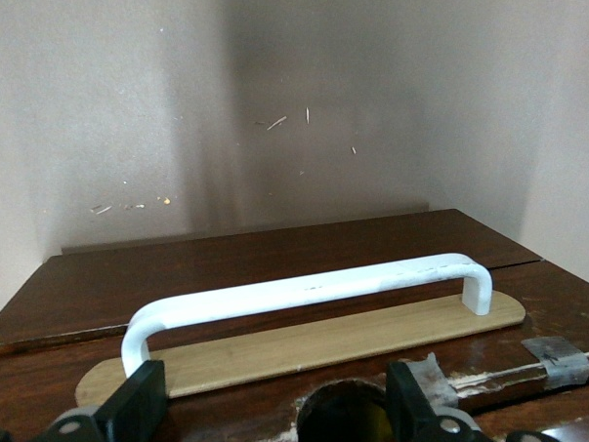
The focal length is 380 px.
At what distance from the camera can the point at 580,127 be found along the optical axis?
13.48 inches

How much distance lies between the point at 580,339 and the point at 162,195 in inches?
10.41

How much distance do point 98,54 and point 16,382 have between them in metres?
0.194

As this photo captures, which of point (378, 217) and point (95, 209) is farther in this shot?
point (378, 217)

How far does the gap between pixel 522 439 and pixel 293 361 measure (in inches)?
3.37

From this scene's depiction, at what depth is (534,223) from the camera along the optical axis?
371 mm

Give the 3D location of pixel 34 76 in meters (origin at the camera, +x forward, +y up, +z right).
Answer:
(0.240, 0.091, -0.163)

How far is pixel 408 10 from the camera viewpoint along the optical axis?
0.903ft

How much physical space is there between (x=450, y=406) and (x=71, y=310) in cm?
19.3

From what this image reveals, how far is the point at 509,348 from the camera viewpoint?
160 mm

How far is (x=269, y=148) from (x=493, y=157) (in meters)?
0.202

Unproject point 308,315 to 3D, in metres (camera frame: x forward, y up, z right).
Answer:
(0.188, -0.047, 0.007)

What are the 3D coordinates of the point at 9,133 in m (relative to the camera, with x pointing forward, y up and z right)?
(0.247, 0.057, -0.185)

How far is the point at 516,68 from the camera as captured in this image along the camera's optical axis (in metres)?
0.309

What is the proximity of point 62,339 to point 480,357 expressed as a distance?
0.195 m

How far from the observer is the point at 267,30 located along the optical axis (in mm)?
260

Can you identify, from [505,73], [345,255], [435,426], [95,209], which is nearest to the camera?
[435,426]

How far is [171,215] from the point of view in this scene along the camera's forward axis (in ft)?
0.949

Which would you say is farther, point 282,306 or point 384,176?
point 384,176

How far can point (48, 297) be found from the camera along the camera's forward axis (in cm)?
22.1

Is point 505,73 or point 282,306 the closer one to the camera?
point 282,306

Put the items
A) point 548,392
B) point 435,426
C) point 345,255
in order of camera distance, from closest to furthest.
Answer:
point 435,426 → point 548,392 → point 345,255

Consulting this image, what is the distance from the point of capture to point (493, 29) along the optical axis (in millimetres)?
294
